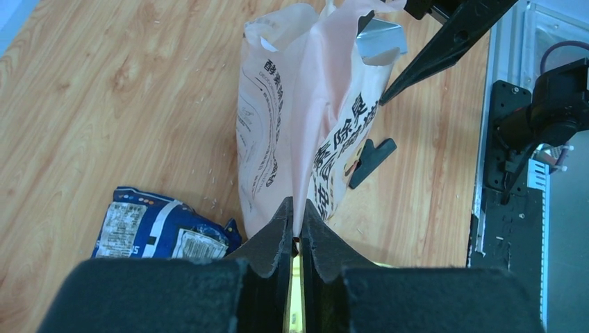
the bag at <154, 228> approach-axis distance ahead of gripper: 8 cm.
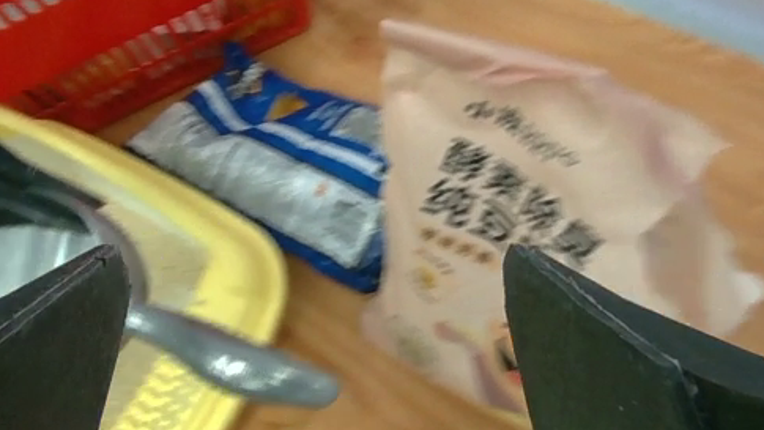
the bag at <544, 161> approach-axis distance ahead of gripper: 15 cm.
